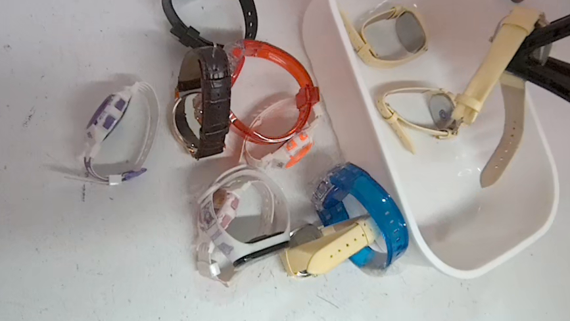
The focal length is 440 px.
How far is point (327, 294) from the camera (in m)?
0.331
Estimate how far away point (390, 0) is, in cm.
40.6
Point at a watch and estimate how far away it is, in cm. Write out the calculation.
Location: (203, 72)
Endpoints: (200, 158), (202, 47)
Span in pixels = √((202 − 200)² + (158 − 47)²) = 111 px
True span ≈ 6.9 cm
Distance = focal length × true span / span in pixels = 440 × 6.9 / 111 = 27.4 cm
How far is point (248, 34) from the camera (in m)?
0.336
